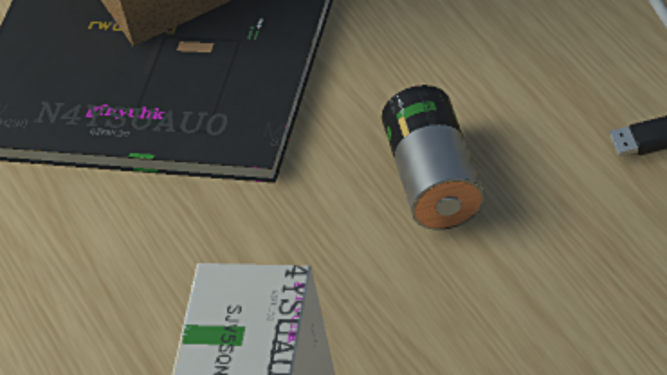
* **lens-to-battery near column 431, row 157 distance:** 81.8 centimetres
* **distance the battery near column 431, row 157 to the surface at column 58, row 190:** 18.7 centimetres
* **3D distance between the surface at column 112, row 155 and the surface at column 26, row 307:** 8.9 centimetres
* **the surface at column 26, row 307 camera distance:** 83.5 centimetres
